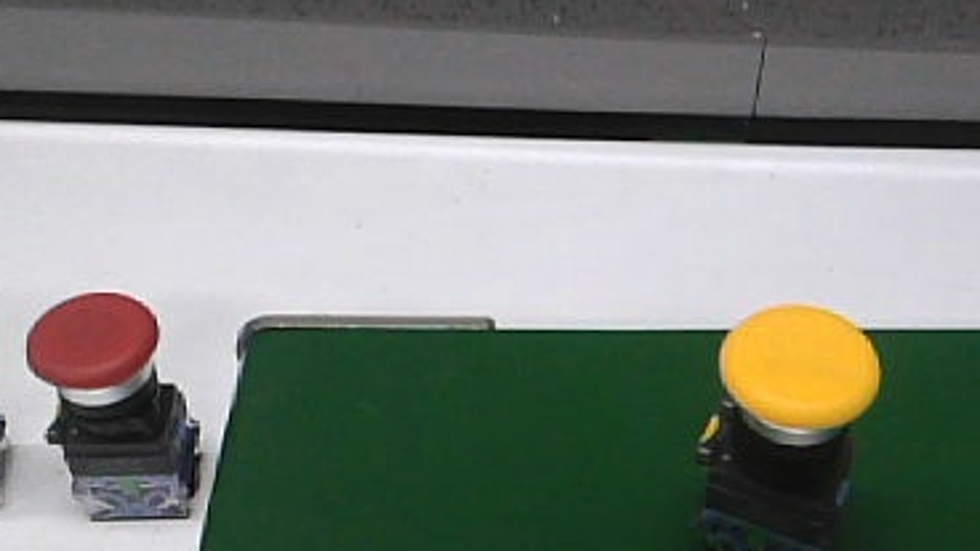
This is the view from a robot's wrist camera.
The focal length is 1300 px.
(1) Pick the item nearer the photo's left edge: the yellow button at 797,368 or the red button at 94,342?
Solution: The red button.
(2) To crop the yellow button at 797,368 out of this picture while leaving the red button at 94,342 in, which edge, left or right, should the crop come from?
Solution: Right.
